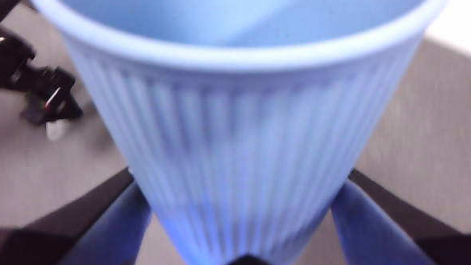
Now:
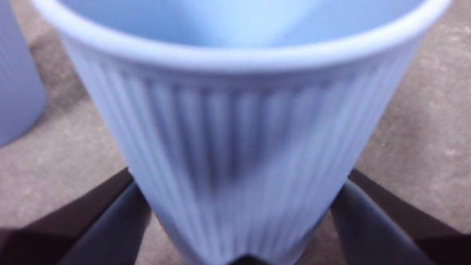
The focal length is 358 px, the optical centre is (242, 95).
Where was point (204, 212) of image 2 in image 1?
moved
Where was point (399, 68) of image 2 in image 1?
on the gripper
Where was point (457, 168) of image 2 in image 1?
hidden
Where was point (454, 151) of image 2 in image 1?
hidden
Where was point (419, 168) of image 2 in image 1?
hidden
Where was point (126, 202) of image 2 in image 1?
on the gripper
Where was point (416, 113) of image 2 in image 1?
hidden
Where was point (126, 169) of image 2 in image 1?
on the gripper
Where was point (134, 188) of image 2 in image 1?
on the gripper
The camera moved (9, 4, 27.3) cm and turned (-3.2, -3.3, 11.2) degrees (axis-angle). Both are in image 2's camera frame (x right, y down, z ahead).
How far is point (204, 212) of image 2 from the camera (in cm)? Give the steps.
In image 1: it moved, so can't triangulate
Depth by eye ≈ 7.8 cm
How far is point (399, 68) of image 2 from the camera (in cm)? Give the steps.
In image 1: it moves with the camera, so can't triangulate
Depth by eye ≈ 5.7 cm
